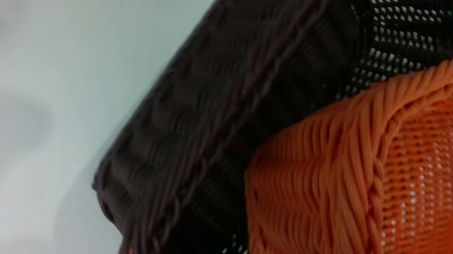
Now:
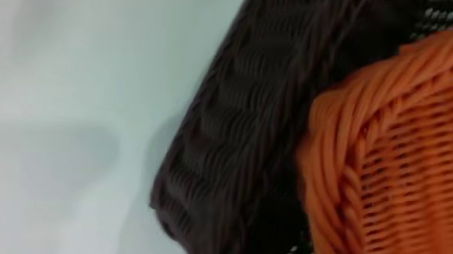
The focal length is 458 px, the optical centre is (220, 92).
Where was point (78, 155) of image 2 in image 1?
[8, 167]
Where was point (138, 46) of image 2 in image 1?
[85, 71]
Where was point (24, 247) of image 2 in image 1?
out of view
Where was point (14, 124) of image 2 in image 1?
out of view
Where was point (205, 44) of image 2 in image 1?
[151, 76]
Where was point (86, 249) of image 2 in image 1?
out of view
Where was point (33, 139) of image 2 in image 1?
out of view
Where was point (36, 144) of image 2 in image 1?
out of view
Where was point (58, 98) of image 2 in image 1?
out of view
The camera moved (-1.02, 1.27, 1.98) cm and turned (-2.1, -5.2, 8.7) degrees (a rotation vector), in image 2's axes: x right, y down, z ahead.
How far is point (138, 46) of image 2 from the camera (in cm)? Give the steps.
Match in image 1: (85, 71)
Lens distortion: small
Corrected for the turn = (85, 71) rotated by (2.1, 5.2, -8.7) degrees = (126, 72)
Shift in y = 72 - 46 = 26 px
Pixels from centre = 72 - 92 = -20 px
Depth = (focal length * move down - pixels from centre * move ahead) / shift = (458 * 1.27 - (-20) * 1.98) / 26 = (581.66 - (-39.6)) / 26 = 621.26 / 26 = 23.9 cm
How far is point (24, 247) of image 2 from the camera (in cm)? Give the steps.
Match in image 1: out of view, so can't triangulate
Depth: about 22.3 cm
